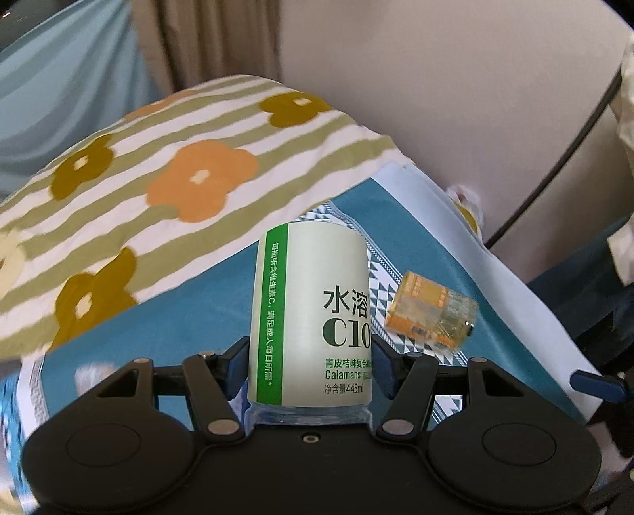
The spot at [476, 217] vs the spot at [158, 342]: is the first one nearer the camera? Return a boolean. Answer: False
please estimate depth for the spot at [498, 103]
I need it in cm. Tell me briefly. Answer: Roughly 50.5 cm from the viewpoint.
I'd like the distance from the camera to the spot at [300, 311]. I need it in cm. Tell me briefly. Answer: Somewhere near 12.0 cm.
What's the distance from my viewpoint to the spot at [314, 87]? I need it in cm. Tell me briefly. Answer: That's 100.3 cm.
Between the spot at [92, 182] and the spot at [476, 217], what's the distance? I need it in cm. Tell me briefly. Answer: That's roughly 108.2 cm.
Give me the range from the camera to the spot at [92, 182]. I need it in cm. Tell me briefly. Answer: I'd say 64.0 cm.
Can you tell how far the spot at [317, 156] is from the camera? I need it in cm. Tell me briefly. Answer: About 64.8 cm from the camera.
